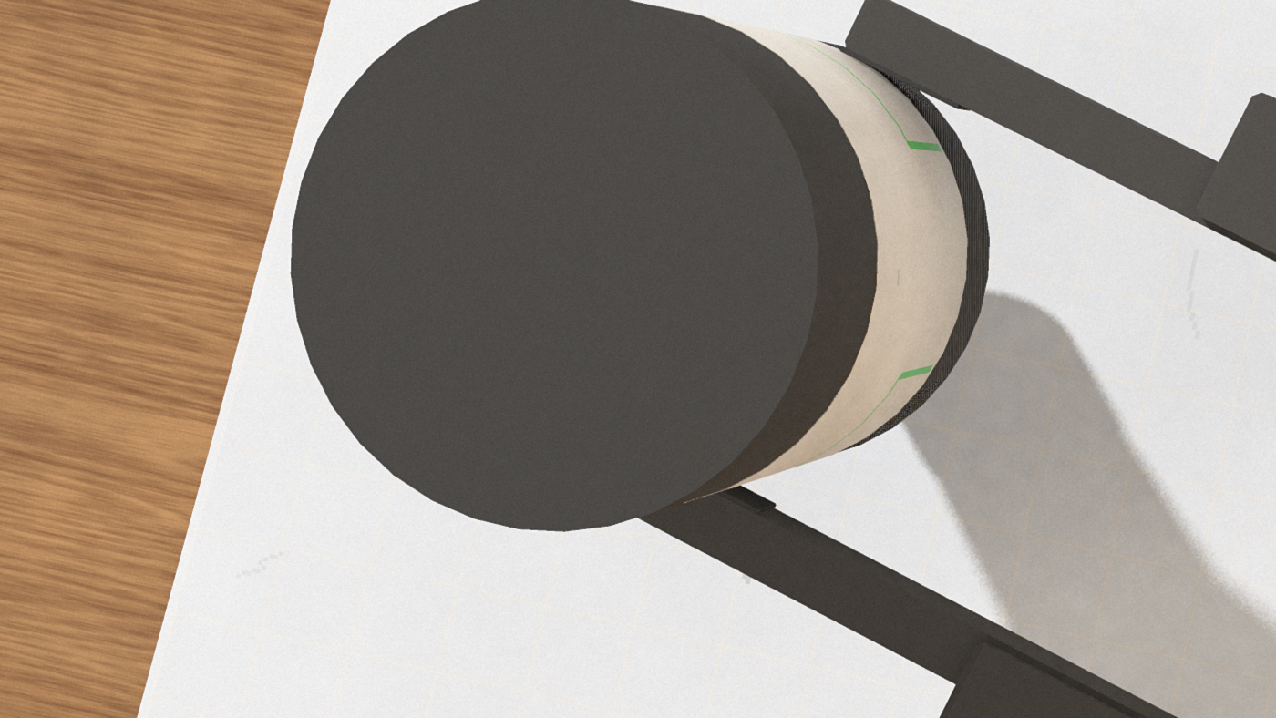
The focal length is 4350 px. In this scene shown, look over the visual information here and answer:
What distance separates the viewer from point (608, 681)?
0.710m

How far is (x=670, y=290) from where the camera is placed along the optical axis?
0.478m

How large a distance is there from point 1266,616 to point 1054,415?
48 mm

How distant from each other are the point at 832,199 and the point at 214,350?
1105 mm

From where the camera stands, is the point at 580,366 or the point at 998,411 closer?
the point at 580,366

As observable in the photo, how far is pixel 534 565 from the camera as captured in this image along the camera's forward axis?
716 millimetres

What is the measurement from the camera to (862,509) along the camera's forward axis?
71.8 cm

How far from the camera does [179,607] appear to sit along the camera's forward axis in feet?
2.341

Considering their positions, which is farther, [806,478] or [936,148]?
[806,478]

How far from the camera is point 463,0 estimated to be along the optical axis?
0.745 meters

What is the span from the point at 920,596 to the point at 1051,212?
0.161 metres

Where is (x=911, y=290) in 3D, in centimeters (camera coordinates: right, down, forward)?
(3.4, -0.9, 54.1)

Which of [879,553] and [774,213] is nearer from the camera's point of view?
[774,213]

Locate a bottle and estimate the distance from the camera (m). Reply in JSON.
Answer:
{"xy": [627, 258], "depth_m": 0.479}

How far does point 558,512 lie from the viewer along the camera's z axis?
0.481 metres

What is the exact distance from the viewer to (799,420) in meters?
0.500

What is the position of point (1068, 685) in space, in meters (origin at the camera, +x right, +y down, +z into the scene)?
(0.057, 0.043, 0.579)

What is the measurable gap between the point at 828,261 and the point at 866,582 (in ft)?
0.369
